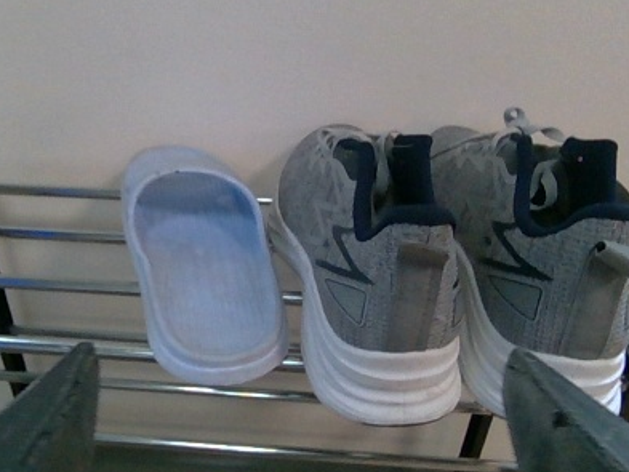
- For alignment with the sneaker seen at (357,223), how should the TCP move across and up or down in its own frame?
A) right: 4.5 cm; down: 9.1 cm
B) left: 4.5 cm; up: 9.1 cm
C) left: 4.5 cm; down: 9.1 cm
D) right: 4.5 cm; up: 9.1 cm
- A) right: 4.5 cm; down: 9.1 cm
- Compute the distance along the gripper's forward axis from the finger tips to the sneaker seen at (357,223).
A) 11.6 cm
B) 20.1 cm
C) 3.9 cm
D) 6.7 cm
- B) 20.1 cm
